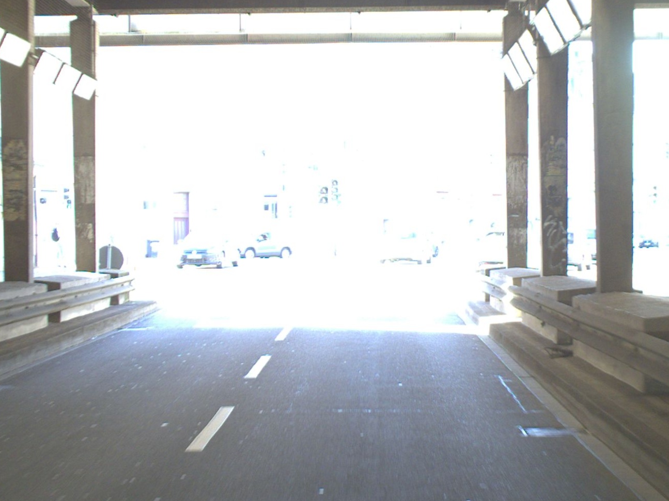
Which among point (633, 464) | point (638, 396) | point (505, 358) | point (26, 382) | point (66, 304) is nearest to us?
point (633, 464)

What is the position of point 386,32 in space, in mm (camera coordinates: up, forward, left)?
(4728, 38537, -1122)

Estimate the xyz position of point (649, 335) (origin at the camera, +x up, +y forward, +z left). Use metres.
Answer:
(-0.68, 14.29, -2.56)

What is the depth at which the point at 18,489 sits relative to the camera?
10.9 metres

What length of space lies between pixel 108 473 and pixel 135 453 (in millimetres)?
1119

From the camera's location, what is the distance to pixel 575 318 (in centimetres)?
1958

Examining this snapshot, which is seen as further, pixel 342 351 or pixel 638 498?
pixel 342 351

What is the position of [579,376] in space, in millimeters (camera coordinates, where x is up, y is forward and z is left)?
(-1183, 16584, -2307)

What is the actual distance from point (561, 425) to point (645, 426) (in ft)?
6.75

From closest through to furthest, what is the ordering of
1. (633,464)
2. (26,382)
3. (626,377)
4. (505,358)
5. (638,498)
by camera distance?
(638,498) < (633,464) < (626,377) < (26,382) < (505,358)

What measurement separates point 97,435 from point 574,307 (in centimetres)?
753

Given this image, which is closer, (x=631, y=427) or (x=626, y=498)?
(x=626, y=498)

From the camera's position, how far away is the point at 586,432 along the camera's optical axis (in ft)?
45.9

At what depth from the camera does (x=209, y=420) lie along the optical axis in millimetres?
14642

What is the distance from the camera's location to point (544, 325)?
23797 mm

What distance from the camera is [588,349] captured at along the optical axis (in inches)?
796

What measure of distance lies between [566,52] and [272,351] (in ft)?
21.1

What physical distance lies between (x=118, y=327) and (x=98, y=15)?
6.82 meters

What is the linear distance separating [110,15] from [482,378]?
610 inches

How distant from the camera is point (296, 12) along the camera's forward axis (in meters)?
32.7

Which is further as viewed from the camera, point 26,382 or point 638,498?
point 26,382

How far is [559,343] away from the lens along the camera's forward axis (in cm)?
2117

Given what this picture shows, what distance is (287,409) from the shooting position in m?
15.4
